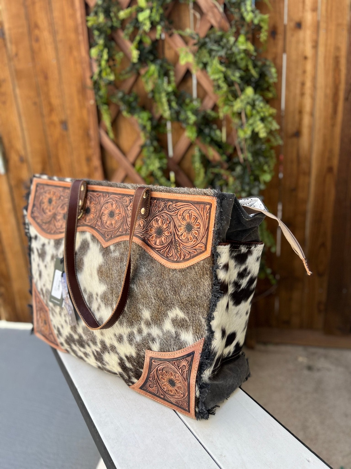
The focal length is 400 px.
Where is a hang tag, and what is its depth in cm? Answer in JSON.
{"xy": [67, 301], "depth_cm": 81.5}
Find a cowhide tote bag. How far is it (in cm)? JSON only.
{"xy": [146, 283], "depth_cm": 68.9}
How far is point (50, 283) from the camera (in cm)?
87.0
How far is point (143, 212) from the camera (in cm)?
69.1
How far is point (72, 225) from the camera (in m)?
0.80
